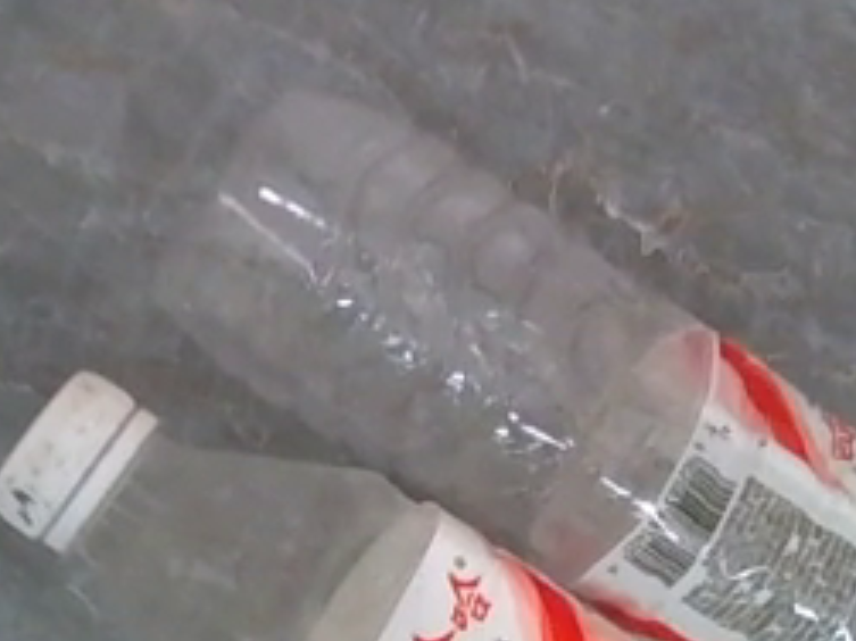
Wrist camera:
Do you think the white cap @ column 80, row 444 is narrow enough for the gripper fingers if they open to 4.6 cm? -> yes
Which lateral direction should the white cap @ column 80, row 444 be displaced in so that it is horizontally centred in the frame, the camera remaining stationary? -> right
